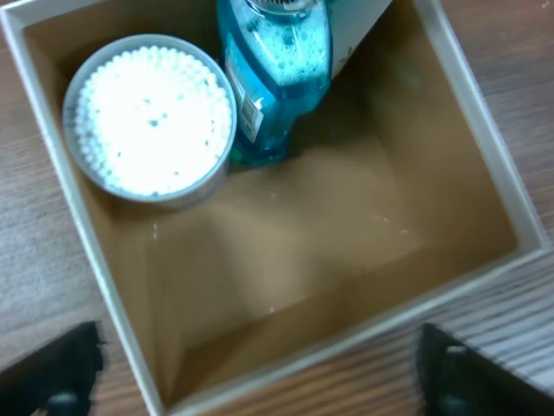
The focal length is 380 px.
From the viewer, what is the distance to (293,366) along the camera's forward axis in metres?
0.15

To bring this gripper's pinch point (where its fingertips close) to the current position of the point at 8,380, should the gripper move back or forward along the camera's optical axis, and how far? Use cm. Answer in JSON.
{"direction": "back", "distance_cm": 3.3}

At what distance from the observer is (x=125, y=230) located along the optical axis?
22.8 cm

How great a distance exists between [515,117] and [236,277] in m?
0.24

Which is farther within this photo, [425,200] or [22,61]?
[425,200]

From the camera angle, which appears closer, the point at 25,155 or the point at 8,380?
the point at 8,380

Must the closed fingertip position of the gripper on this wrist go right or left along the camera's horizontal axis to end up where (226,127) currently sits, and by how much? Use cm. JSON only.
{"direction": "left", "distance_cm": 1.9}

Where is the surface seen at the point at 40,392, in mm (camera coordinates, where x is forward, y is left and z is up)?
(68, 45, -35)

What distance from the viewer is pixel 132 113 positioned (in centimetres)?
17.5

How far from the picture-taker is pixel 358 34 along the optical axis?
0.20m

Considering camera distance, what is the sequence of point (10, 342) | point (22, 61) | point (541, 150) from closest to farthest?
1. point (22, 61)
2. point (10, 342)
3. point (541, 150)

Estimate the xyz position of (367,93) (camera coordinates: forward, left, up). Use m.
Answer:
(0.266, -0.063, 0.081)

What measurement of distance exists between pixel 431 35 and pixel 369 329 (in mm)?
140

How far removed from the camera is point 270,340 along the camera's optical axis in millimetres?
195

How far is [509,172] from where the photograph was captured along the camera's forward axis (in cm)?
17.2

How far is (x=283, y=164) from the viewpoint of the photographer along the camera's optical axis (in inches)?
10.39

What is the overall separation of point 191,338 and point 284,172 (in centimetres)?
12.8

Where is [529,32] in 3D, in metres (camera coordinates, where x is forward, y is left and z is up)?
(0.298, -0.196, 0.136)

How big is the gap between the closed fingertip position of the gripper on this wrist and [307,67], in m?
0.09

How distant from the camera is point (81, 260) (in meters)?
0.24

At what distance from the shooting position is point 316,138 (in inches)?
10.60

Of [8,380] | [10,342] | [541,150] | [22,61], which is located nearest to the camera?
[8,380]

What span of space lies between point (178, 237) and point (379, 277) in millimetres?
136

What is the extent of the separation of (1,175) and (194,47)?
6.53 inches

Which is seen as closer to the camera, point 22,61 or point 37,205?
point 22,61

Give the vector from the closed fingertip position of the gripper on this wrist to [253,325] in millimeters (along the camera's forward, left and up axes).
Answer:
(153, 11, -44)

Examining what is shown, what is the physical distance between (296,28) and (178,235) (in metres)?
0.16
